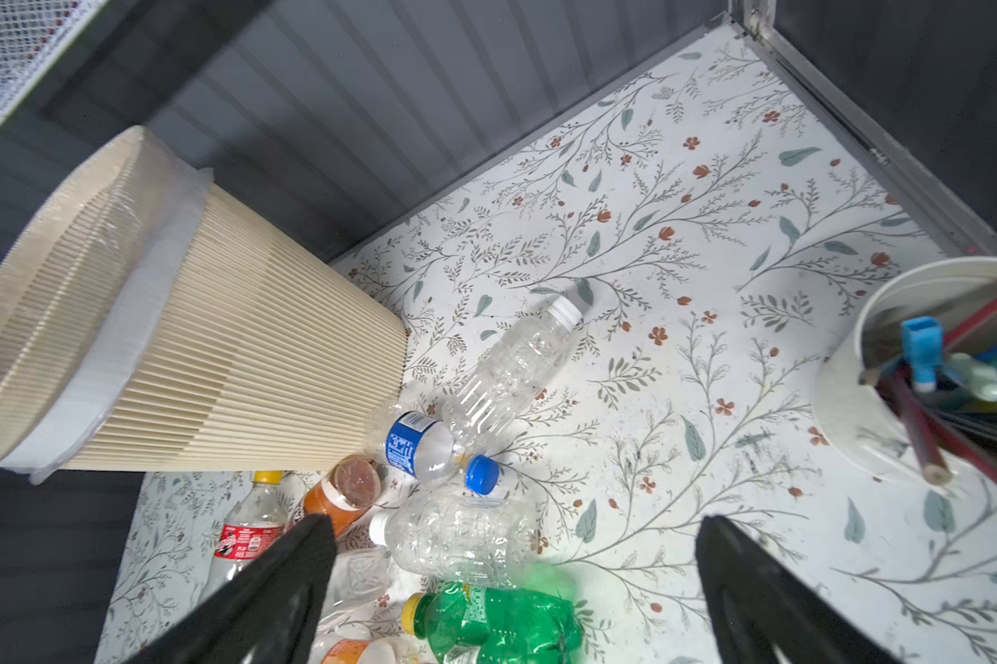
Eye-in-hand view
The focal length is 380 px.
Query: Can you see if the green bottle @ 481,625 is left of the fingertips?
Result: yes
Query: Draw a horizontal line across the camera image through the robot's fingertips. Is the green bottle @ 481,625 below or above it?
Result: below
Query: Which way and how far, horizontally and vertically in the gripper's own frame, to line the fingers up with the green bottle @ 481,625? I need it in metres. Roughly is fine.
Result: left by 0.03 metres, then down by 0.25 metres
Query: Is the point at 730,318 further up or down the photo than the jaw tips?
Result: up
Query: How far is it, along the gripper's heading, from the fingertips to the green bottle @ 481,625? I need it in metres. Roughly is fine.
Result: approx. 0.11 metres
